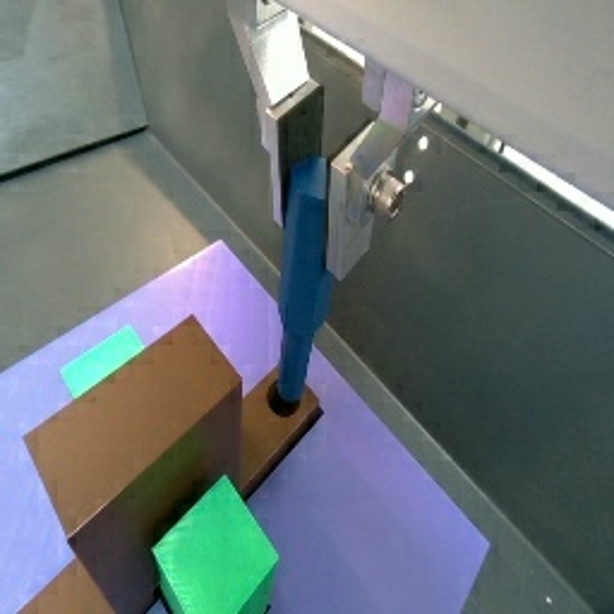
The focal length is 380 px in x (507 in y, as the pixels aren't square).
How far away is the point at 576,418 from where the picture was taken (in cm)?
22.3

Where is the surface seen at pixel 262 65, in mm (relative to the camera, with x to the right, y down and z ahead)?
(-12, -59, 122)

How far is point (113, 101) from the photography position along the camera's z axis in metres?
0.432

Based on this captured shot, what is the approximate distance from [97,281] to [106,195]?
9.6 cm

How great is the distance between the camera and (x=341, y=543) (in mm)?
183

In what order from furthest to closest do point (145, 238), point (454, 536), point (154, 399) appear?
point (145, 238)
point (454, 536)
point (154, 399)

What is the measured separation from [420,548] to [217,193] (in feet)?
1.025

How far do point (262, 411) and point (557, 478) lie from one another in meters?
0.190

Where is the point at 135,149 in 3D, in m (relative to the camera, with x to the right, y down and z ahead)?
(-0.191, -0.136, 0.431)

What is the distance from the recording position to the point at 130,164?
415mm

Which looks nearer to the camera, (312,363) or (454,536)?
(454,536)

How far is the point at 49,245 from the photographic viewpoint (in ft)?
1.090

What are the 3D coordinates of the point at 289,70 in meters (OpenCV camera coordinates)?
(-0.004, -0.062, 0.130)

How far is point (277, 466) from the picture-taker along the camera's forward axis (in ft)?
0.663

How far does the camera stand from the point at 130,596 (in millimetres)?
139

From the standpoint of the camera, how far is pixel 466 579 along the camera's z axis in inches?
7.17

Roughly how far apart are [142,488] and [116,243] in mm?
279

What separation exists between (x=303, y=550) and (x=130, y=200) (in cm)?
31.8

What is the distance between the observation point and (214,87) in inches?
14.45

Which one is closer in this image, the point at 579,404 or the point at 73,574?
the point at 73,574

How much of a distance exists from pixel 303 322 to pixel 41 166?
366 millimetres

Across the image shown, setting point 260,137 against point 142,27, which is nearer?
point 260,137

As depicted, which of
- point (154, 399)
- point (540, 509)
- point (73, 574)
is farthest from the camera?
point (540, 509)
